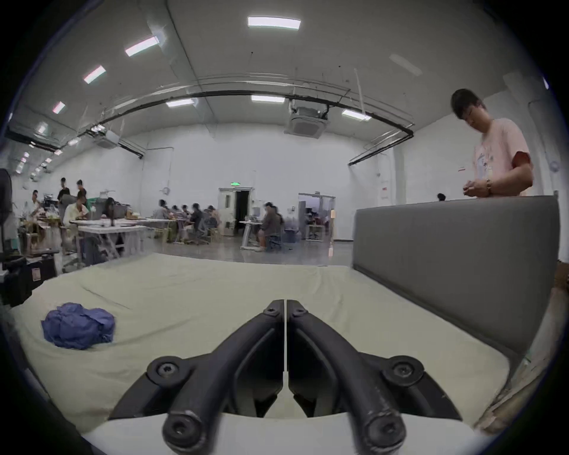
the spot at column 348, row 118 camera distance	5.71 meters
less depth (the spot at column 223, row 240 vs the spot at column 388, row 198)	The spot at column 223, row 240
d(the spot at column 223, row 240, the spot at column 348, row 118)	6.92 meters
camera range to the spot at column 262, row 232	4.37 meters
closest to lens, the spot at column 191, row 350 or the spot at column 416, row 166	The spot at column 191, row 350
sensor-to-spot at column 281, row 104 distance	5.37 meters
